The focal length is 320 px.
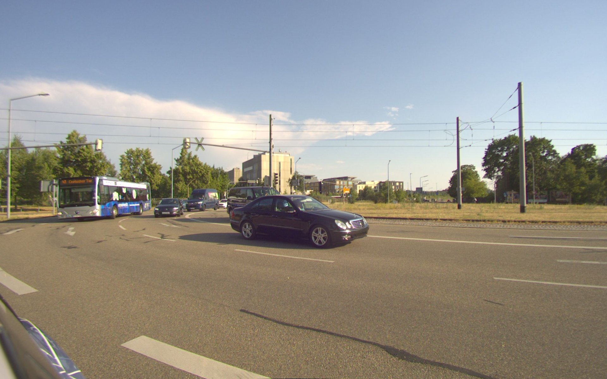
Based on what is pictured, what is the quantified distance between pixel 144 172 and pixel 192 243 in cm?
4053

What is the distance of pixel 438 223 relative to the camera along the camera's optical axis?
49.6 feet

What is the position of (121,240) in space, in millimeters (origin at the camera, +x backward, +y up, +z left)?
(-11600, -1859, 6518)

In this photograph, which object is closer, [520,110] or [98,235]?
[98,235]

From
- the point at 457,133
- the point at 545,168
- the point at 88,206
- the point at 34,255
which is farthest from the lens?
the point at 545,168

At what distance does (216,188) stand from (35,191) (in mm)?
42785

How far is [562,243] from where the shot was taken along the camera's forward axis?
29.4ft

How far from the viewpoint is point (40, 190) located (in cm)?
3880

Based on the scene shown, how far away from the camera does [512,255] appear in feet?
24.4

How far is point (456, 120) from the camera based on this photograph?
30257mm

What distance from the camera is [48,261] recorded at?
757 cm

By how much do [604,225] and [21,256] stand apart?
2026 centimetres

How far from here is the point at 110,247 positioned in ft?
31.6

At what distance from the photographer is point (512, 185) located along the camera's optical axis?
78.0 m

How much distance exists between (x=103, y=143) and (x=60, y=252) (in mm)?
19537

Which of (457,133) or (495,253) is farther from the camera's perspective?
(457,133)

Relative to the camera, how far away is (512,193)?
7682 centimetres

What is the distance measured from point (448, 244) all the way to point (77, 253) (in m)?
10.5

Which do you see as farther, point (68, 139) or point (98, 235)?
point (68, 139)

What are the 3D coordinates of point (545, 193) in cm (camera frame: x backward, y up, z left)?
(-7366, -119, -5761)

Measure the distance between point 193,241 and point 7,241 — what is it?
7443mm

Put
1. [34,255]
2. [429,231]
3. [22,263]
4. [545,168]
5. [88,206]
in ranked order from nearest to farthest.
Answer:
[22,263], [34,255], [429,231], [88,206], [545,168]

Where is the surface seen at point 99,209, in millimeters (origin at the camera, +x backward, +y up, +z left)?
(-21283, -1358, 13467)
